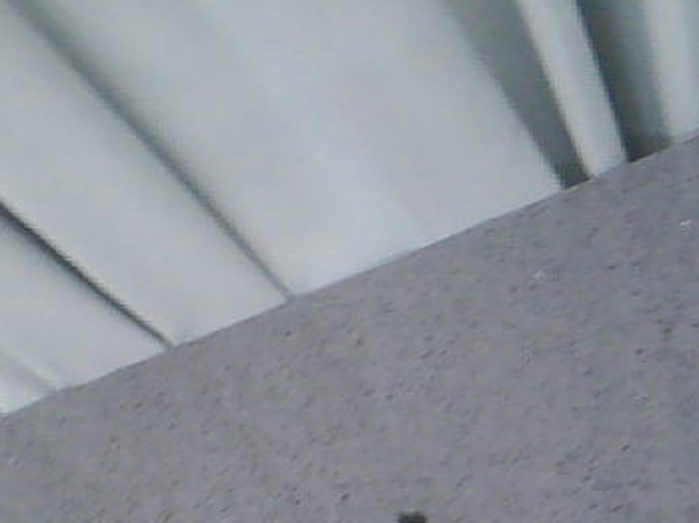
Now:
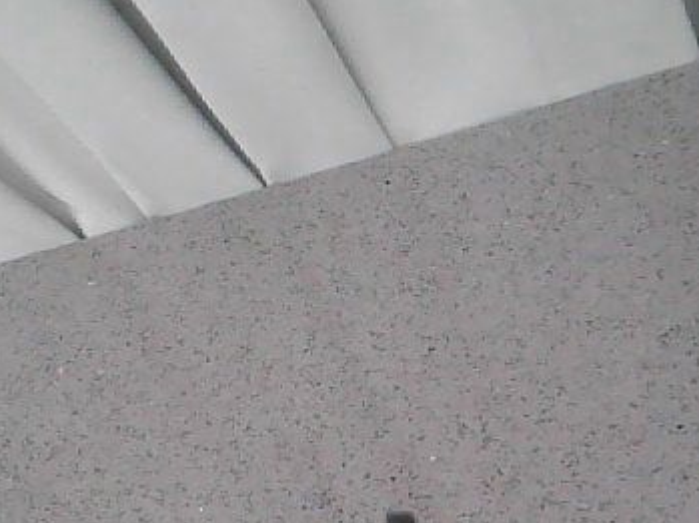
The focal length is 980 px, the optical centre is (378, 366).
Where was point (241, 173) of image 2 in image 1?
[144, 340]
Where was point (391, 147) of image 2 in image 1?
[286, 299]
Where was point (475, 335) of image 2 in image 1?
[385, 479]
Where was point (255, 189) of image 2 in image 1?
[160, 352]
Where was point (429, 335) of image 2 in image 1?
[342, 483]
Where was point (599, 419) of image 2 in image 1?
out of view
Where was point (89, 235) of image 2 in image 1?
[3, 413]
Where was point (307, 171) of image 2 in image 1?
[211, 328]
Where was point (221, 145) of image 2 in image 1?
[123, 316]
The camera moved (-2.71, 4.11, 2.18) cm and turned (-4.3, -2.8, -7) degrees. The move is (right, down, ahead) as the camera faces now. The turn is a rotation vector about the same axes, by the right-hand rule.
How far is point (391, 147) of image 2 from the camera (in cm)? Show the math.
Match in image 1: (286, 299)
Lens distortion: small
Corrected for the turn = (286, 299) rotated by (4.3, 2.8, 7) degrees = (347, 217)
Parallax in y = 217 - 147 = 70 px
Pixels from centre = 217 - 366 = -149 px
Depth = (focal length * move down - pixels from centre * move ahead) / parallax = (980 * 4.11 - (-149) * 2.18) / 70 = (4027.8 - (-324.82)) / 70 = 4352.62 / 70 = 62.2 cm
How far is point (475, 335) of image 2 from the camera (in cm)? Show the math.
Match in image 1: (385, 479)
Lens distortion: small
Corrected for the turn = (385, 479) rotated by (4.3, 2.8, 7) degrees = (423, 408)
Parallax in y = 408 - 335 = 73 px
Pixels from centre = 408 - 366 = 42 px
Depth = (focal length * move down - pixels from centre * move ahead) / parallax = (980 * 4.11 - 42 * 2.18) / 73 = (4027.8 - 91.56) / 73 = 3936.24 / 73 = 53.9 cm
